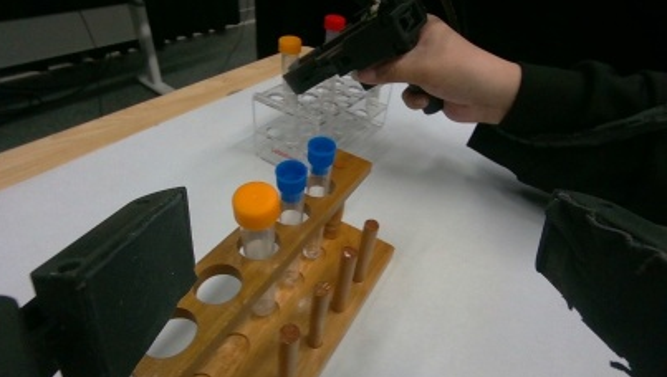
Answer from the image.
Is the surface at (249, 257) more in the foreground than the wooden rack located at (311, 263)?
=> yes
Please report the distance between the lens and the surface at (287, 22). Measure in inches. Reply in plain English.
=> In camera coordinates, the surface at (287, 22) has a depth of 56.3 in.
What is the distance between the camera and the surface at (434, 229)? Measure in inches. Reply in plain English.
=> The range from the camera to the surface at (434, 229) is 13.2 in.
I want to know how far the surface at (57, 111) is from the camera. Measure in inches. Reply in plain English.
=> The camera sees the surface at (57, 111) at a depth of 60.6 in.
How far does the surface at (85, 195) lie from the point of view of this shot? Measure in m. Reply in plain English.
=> The distance from the camera to the surface at (85, 195) is 0.325 m.
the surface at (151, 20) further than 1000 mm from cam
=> yes
